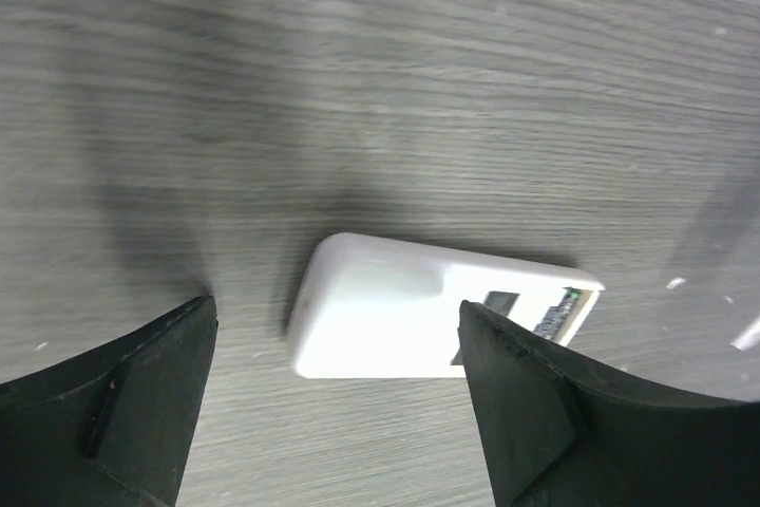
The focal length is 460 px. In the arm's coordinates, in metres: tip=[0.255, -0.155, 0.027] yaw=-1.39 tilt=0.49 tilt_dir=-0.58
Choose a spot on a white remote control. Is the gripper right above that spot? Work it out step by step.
White remote control: at (403, 313)
Where the gripper would land: (334, 310)
Error right in the picture ≈ 0.025 m
Error up in the picture ≈ -0.007 m
Picture right, in the arm's axes = (cos(yaw), sin(yaw)) = (cos(-1.39), sin(-1.39)) = (0.180, -0.984)
Picture up, in the arm's axes = (-sin(yaw), cos(yaw)) = (0.984, 0.180)
Move = error right × picture right + error up × picture up = 0.025 × (0.180, -0.984) + (-0.007) × (0.984, 0.180) = (-0.002, -0.026) m
Target = tip + move = (0.255, -0.155) + (-0.002, -0.026) = (0.253, -0.181) m
Length of the move = √((-0.002)² + (-0.026)²) = 0.026 m
Lined up (within 0.02 m)? 0.026 ≥ 0.02, so no
